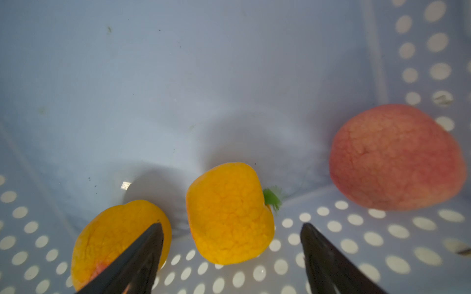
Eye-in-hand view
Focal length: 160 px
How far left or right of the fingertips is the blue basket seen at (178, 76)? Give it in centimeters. Close to 4.0 cm to the left.
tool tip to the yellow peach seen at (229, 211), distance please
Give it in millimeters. The gap is 12 mm.
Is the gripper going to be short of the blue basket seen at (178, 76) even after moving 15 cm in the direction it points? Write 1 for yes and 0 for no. 0
